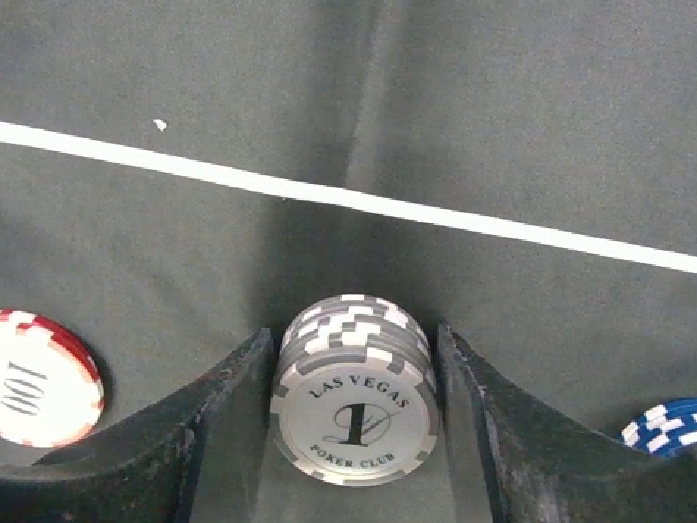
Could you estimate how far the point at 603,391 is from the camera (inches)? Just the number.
6.0
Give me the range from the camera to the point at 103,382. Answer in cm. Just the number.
16.2
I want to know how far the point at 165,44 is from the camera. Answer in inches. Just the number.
4.8
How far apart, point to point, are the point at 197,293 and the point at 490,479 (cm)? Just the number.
9.0
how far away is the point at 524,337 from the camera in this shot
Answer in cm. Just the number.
14.7
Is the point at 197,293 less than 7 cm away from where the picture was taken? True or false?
false
